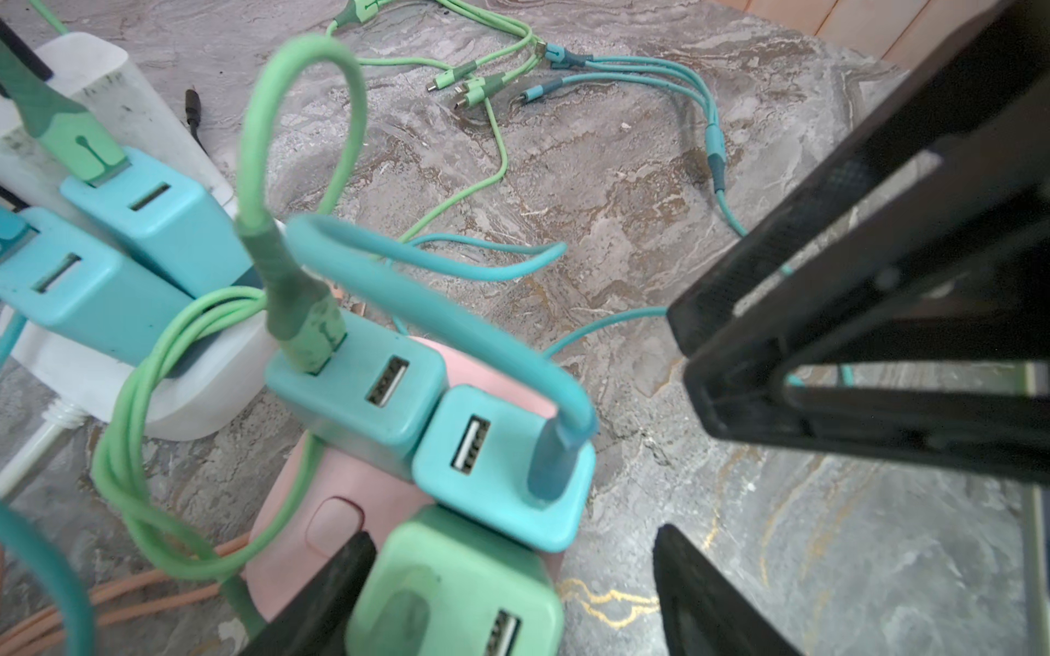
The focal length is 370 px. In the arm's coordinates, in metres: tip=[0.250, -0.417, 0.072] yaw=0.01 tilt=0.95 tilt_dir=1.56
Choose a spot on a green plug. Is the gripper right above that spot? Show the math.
Green plug: pixel (455, 591)
Where the gripper would land: (512, 548)
Error right in the image ≈ -0.012 m
Error up in the image ≈ -0.006 m
Image right, in the arm's axes = (cos(yaw), sin(yaw)) = (cos(0.01), sin(0.01)) = (1.000, 0.010)
Image up, in the arm's axes = (-sin(yaw), cos(yaw)) = (-0.010, 1.000)
Move = error right × image right + error up × image up = -0.012 × (1.000, 0.010) + (-0.006) × (-0.010, 1.000) = (-0.012, -0.006) m
Goal = tip + move = (0.250, -0.417) + (-0.012, -0.006) = (0.238, -0.423) m
Length of the move = √((-0.012)² + (-0.006)²) = 0.013 m
Lined up (within 0.02 m)? 0.013 < 0.02, so yes
